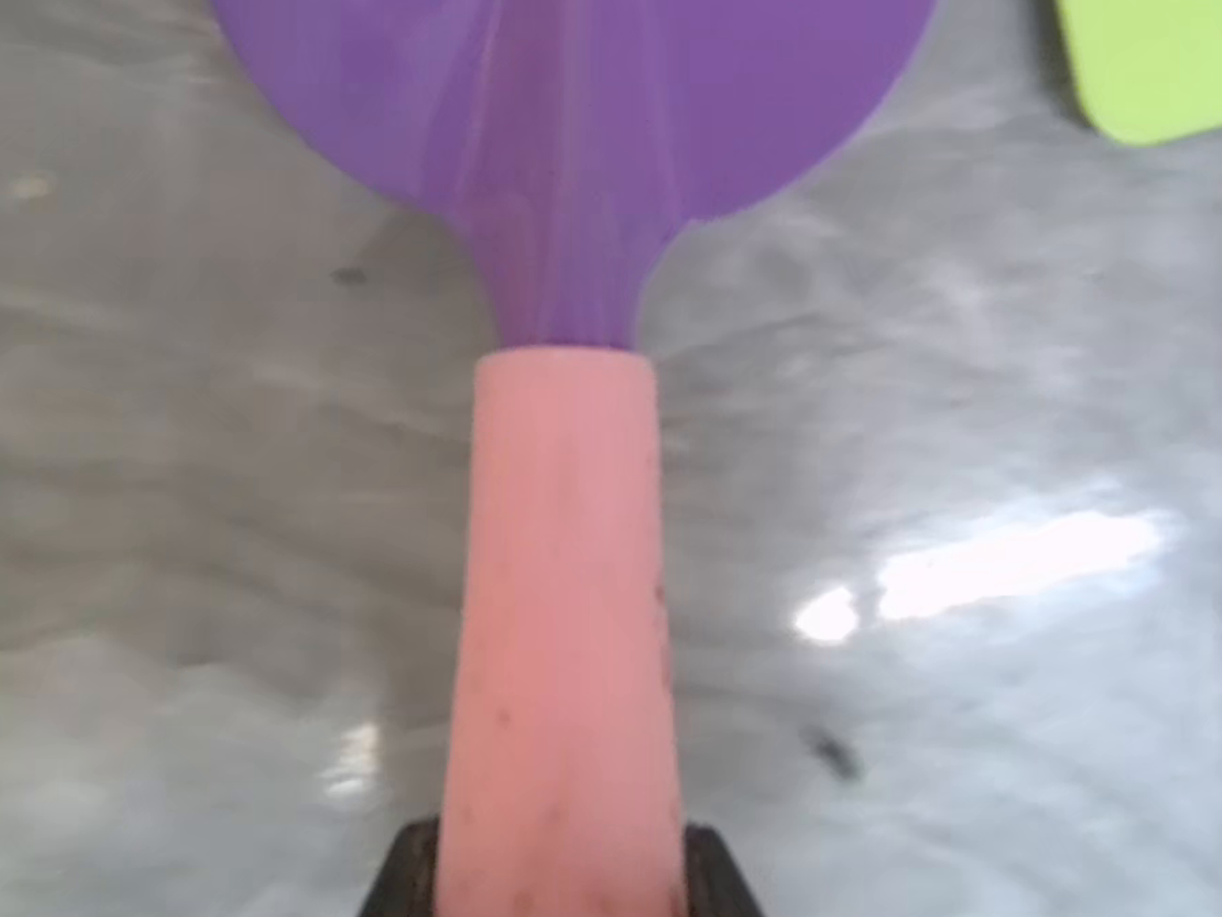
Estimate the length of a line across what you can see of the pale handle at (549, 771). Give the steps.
True span ≈ 2.0 cm
Opposite edges: (447, 771), (676, 771)
Apparent span = 676 - 447 = 229 px
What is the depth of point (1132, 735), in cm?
11.3
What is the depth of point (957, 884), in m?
0.116
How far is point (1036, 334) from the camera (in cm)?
10.9
